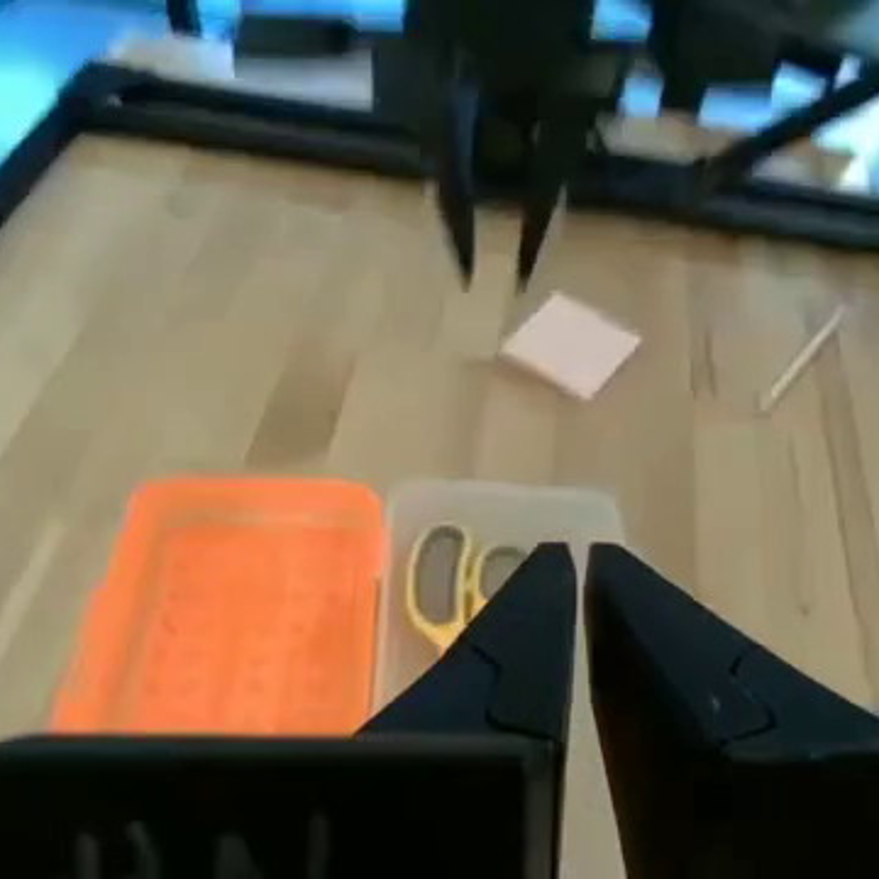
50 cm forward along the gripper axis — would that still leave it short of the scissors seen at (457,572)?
nope
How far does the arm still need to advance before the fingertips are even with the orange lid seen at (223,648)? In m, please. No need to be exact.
I'd say 0.25 m.
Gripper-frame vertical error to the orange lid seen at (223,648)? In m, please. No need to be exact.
Move the gripper 0.18 m down.
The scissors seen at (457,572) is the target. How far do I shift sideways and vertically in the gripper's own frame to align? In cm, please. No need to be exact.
It's 4 cm left and 16 cm down in the gripper's frame.
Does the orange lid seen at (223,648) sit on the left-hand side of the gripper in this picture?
yep
